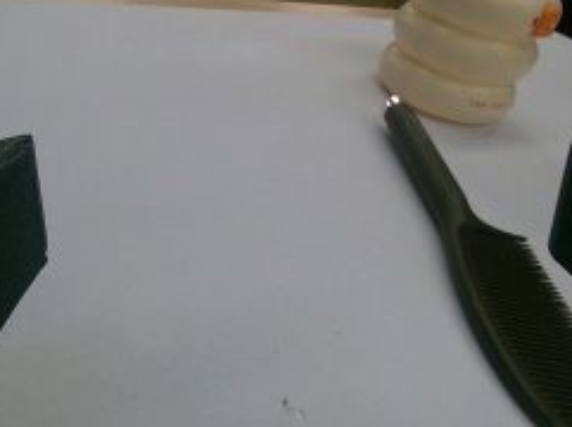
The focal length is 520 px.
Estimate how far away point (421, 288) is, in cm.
21.9
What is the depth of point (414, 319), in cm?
20.3
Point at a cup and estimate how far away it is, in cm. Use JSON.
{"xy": [468, 39], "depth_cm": 34.0}
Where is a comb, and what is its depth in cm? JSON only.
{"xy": [499, 276], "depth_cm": 22.6}
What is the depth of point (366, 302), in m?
0.20
